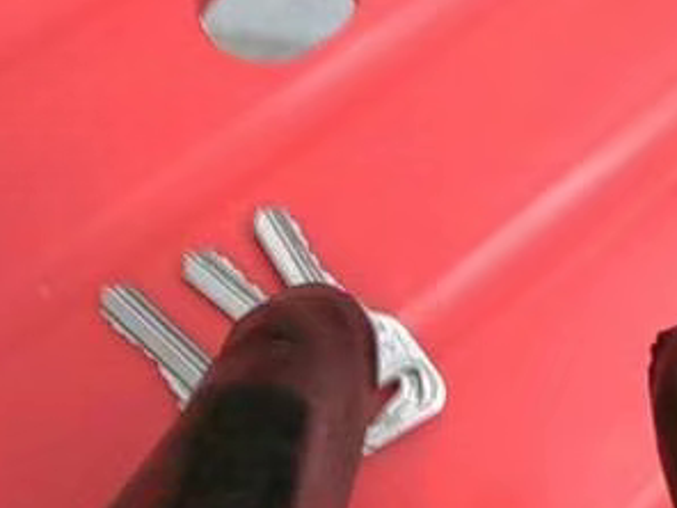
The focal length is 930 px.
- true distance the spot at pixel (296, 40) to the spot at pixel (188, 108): 2.4 cm.
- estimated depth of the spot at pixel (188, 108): 17.3 cm.
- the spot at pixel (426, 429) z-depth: 15.0 cm.
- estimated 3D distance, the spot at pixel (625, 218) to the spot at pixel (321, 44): 6.6 cm.
